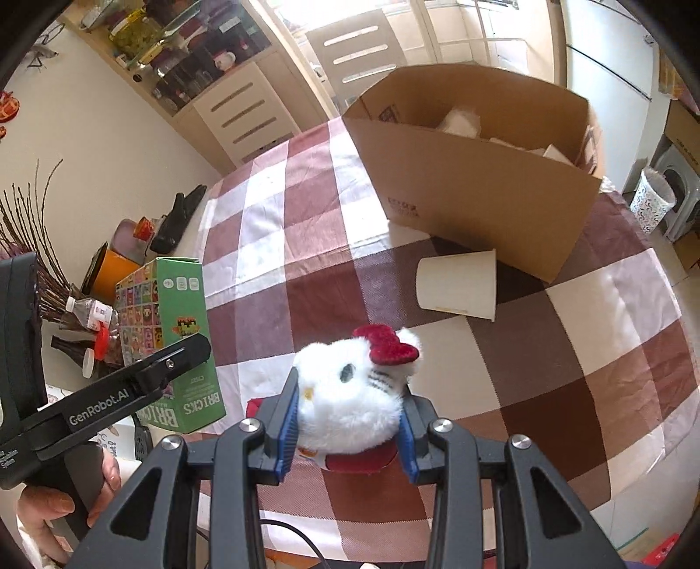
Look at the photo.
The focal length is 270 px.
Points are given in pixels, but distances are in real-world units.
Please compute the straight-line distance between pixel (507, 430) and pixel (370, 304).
210 millimeters
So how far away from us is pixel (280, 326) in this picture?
357 millimeters
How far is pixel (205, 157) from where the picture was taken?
1142 millimeters
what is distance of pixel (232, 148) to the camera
1052 millimeters
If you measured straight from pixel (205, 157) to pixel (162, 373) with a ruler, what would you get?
1464 millimeters
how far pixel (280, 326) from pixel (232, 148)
1131 millimeters
